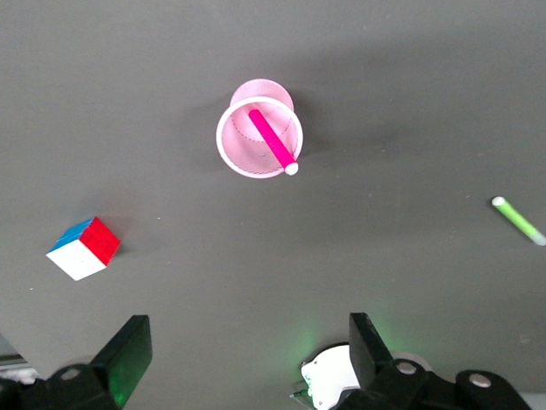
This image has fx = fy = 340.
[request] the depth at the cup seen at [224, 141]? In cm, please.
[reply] 37.1 centimeters
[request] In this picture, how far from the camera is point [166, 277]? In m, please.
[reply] 0.588 meters
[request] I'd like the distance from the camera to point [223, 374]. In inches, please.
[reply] 29.2 inches
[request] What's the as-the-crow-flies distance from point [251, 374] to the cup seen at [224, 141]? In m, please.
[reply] 0.578 meters
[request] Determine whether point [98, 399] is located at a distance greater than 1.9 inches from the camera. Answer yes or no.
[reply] yes
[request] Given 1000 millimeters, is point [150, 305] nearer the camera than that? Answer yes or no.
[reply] yes
